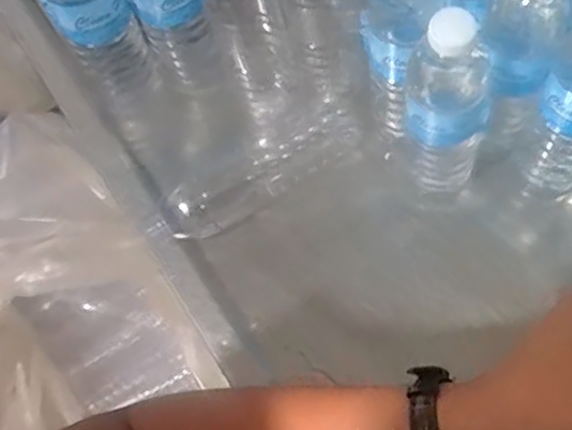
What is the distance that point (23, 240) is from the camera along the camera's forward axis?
872mm

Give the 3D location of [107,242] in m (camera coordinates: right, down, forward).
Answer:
(-0.236, 0.038, 0.892)

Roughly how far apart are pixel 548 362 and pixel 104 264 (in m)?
0.67

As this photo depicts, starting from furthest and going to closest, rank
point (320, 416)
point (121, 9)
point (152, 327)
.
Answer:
point (152, 327), point (121, 9), point (320, 416)

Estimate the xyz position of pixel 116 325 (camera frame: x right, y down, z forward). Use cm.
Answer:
(-27.1, 17.8, 107.1)

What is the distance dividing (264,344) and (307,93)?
0.23m

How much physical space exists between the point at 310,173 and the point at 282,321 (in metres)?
0.14

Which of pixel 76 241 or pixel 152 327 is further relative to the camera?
pixel 152 327

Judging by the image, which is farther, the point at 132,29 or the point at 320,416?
the point at 132,29

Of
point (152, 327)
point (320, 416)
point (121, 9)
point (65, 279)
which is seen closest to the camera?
point (320, 416)

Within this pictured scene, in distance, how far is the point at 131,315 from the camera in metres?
1.06

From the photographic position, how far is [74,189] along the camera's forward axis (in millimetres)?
1097

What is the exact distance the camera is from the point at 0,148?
1010 mm

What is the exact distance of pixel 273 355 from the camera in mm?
550

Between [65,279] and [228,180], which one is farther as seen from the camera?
[65,279]

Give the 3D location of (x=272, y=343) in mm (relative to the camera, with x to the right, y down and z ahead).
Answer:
(-11, 108, 549)

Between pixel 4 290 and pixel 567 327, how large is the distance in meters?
0.73

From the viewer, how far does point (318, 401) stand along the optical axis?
0.34 metres

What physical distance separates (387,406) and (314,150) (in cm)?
32.3

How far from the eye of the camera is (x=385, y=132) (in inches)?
24.22

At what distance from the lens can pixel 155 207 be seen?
0.59m

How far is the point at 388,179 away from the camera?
604mm

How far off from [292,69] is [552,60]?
0.766 ft
